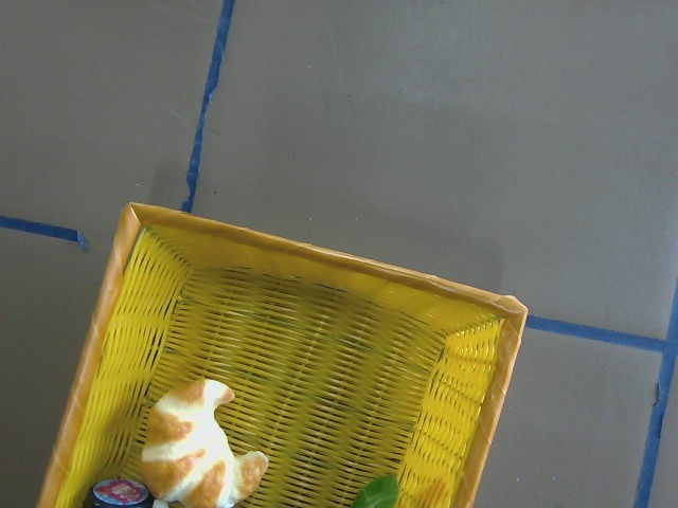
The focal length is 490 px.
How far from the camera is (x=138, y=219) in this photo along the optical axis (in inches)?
13.45

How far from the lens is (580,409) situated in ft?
1.258

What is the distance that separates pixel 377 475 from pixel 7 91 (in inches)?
17.73

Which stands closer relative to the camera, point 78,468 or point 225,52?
point 78,468

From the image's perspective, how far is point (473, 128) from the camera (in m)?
0.396

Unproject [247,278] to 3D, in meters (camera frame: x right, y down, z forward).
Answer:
(-0.075, 0.021, 0.393)

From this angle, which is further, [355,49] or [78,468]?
[355,49]

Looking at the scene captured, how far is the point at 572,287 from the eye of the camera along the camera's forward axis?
387 mm

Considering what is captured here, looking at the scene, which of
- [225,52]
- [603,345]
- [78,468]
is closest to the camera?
[78,468]

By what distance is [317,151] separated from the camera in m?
0.404

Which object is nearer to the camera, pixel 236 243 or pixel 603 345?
pixel 236 243

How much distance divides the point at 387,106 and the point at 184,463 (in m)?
0.313

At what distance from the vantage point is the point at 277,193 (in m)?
0.405

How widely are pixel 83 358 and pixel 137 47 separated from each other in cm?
26.2

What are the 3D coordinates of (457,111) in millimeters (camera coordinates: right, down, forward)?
(95, -114, 397)

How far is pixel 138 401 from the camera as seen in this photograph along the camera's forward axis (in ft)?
1.262

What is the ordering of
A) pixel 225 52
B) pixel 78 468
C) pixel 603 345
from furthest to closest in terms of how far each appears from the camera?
1. pixel 225 52
2. pixel 603 345
3. pixel 78 468

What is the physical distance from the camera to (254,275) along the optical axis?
39.2cm

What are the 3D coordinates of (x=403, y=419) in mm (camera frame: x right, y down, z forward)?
(49, 132, 385)

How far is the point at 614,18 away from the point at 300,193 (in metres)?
0.288

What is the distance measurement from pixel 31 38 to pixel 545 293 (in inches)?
19.11

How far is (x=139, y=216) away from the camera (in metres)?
0.340

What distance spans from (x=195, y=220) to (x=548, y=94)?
291 millimetres
